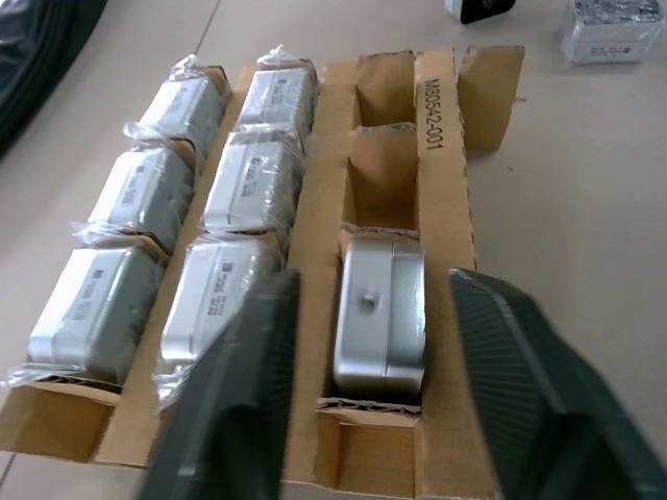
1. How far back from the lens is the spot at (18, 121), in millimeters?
262mm
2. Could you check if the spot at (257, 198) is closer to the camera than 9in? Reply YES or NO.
YES
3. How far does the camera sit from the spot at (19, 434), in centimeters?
12.4cm
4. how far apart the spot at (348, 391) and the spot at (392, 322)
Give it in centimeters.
2.1cm
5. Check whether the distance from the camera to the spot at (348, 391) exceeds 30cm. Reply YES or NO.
NO
